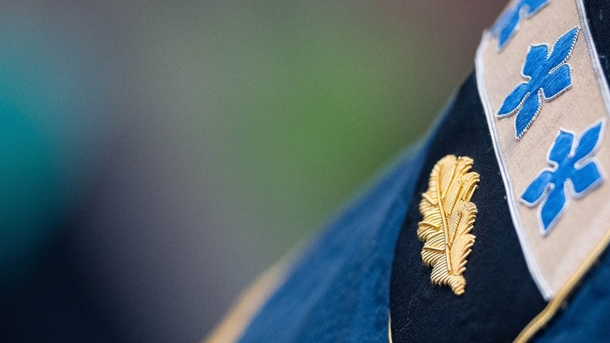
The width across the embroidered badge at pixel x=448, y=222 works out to 0.023m.
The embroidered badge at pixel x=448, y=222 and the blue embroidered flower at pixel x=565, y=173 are 0.075m apart.
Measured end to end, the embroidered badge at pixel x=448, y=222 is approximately 0.054m.
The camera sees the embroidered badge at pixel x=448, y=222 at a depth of 0.584m.
